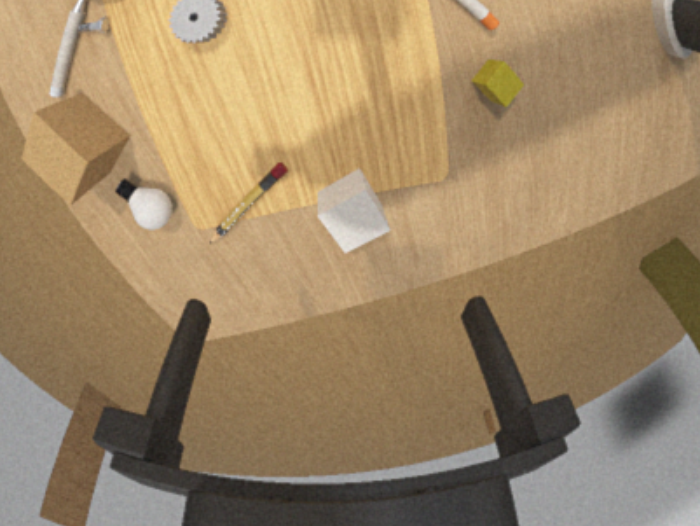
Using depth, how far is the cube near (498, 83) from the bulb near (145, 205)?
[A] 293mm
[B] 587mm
A
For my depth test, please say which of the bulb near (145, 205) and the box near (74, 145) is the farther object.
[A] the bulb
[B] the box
A
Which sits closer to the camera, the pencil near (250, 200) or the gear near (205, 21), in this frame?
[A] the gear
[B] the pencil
A
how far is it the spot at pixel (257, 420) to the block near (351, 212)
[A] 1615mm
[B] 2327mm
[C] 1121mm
B
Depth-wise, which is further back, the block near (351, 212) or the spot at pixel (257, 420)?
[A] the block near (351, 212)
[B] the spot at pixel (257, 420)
B
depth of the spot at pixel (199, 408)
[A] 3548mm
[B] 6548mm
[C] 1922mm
C
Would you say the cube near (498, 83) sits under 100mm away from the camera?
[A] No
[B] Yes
A
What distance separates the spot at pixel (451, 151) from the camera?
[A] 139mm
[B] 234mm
B
